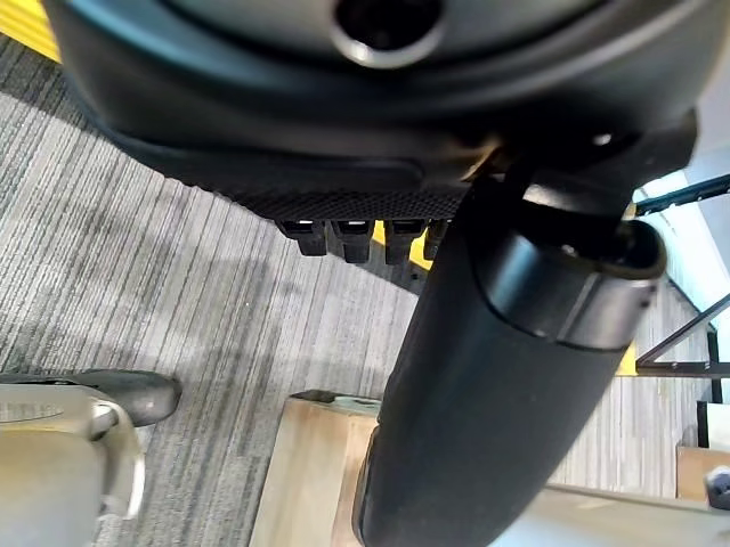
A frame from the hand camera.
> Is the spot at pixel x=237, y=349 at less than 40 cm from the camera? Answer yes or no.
No
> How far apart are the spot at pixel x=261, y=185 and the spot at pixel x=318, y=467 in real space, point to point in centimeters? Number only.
48.0
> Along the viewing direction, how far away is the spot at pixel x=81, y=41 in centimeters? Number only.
4.4
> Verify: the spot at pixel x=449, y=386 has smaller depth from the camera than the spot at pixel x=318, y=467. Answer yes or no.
Yes
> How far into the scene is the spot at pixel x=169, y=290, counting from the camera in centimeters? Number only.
47.5
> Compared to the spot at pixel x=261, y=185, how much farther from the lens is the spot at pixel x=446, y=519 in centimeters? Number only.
2.8
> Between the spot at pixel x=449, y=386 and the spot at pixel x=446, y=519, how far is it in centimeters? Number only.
4.7
